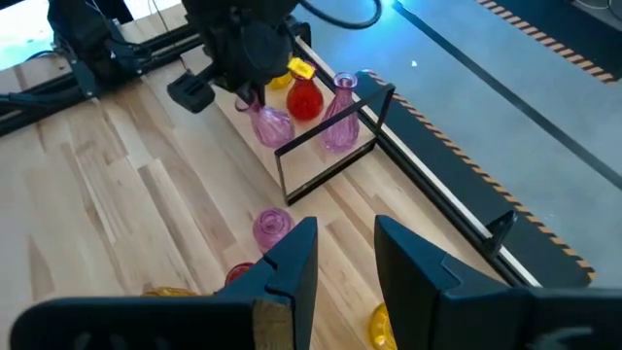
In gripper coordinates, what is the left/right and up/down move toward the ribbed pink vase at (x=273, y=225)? left: 7.2 cm, down: 15.8 cm
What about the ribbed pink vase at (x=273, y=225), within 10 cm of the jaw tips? no
